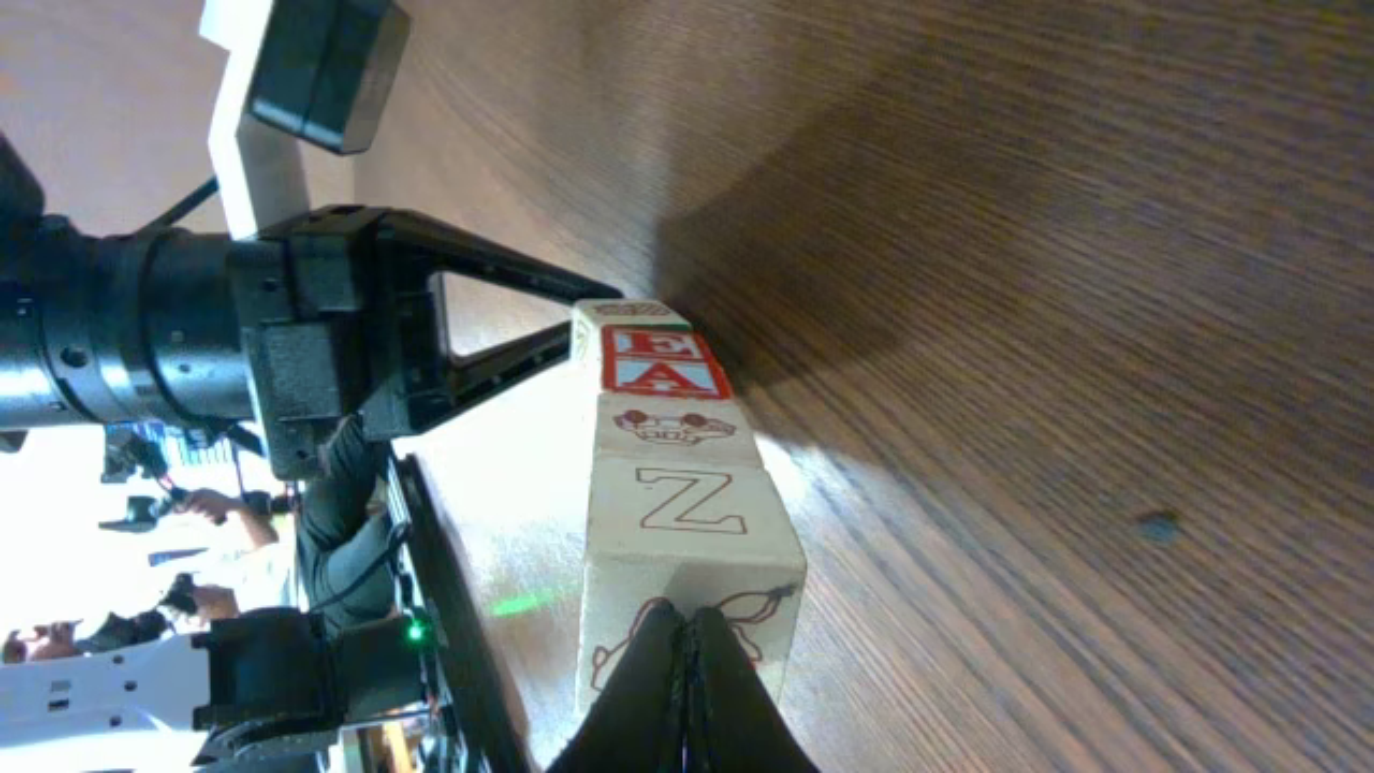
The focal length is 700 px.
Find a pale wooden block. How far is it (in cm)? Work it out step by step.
Position in the image: (694, 546)
Edges: (584, 582), (800, 596)
Size in pixels = √((800 - 584)² + (596 - 582)²) = 216 px
True size ≈ 2.9 cm
Distance = focal length × true size / size in pixels = 700 × 2.9 / 216 = 9.4 cm
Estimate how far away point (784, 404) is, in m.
0.187
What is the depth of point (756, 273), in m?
0.193
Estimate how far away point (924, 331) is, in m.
0.147
